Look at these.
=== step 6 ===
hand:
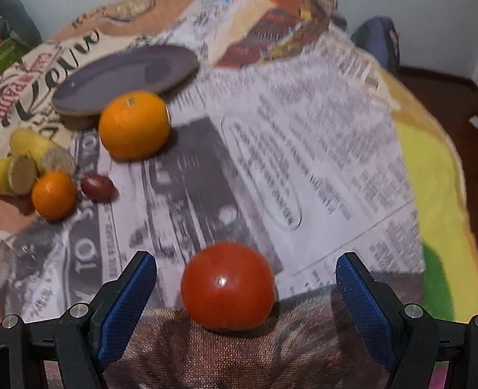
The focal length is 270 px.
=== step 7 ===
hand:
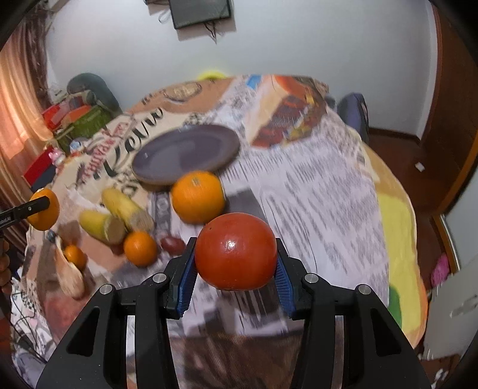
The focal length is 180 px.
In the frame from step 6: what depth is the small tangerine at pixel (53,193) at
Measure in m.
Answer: 0.159 metres.
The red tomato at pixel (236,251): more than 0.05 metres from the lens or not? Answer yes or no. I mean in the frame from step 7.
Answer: yes
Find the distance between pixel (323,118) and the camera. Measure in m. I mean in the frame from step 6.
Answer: Maybe 0.236 metres.
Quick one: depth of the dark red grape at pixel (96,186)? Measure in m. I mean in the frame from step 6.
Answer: 0.180 metres from the camera.
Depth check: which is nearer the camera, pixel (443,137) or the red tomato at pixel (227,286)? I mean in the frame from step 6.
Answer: The red tomato at pixel (227,286) is closer to the camera.
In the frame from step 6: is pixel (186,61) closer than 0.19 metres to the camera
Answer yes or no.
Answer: no
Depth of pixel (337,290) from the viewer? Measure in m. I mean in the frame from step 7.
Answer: It's about 0.066 metres away.
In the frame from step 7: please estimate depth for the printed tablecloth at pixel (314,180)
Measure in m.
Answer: The printed tablecloth at pixel (314,180) sits about 0.239 metres away.
